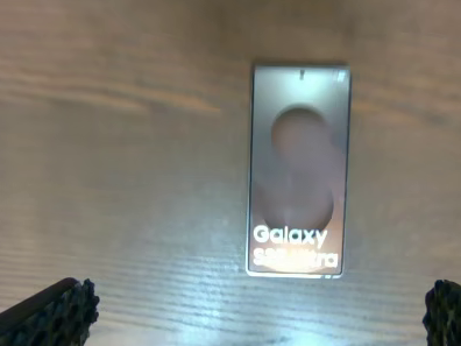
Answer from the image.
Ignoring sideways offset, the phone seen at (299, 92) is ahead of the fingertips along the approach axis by 224 mm.
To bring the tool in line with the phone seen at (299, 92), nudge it right.
